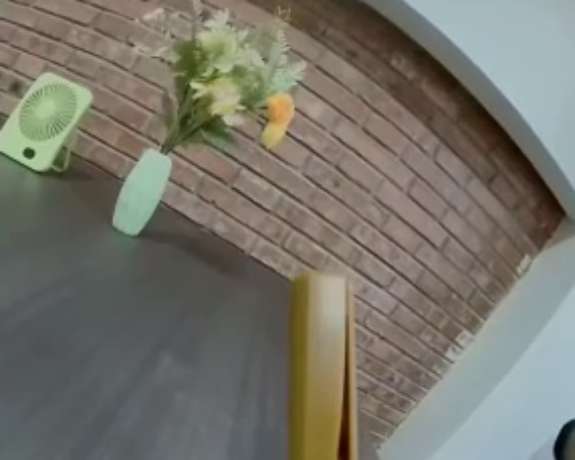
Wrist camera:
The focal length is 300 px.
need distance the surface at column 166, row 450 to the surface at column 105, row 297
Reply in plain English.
The surface at column 105, row 297 lies at a distance from the surface at column 166, row 450 of about 17 centimetres.
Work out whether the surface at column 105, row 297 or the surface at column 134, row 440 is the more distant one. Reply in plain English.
Looking at the surface at column 105, row 297 and the surface at column 134, row 440, the one further back is the surface at column 105, row 297.
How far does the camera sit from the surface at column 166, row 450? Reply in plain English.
The distance between the lens and the surface at column 166, row 450 is 15 centimetres.
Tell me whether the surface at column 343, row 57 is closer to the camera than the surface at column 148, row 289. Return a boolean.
false
